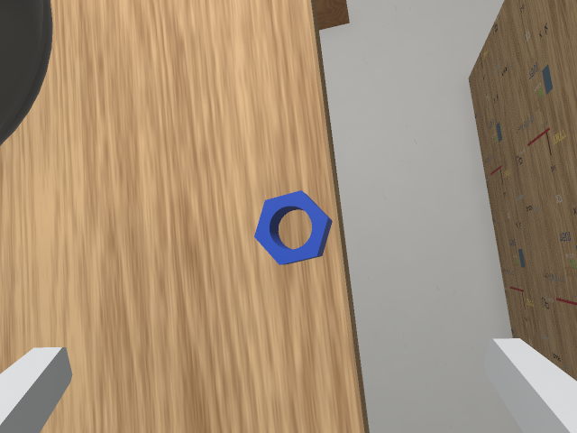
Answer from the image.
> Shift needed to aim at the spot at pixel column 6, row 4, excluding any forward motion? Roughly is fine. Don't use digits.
left by seventeen centimetres, then up by ten centimetres
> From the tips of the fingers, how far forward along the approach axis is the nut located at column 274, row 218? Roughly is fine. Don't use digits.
twelve centimetres
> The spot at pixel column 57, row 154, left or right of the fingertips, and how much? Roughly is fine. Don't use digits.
left by thirteen centimetres
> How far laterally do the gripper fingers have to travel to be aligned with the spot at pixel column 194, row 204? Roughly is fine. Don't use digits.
left by five centimetres
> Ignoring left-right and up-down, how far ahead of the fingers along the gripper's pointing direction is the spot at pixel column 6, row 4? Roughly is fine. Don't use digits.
twenty-three centimetres
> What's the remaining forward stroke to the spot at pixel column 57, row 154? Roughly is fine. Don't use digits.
eighteen centimetres
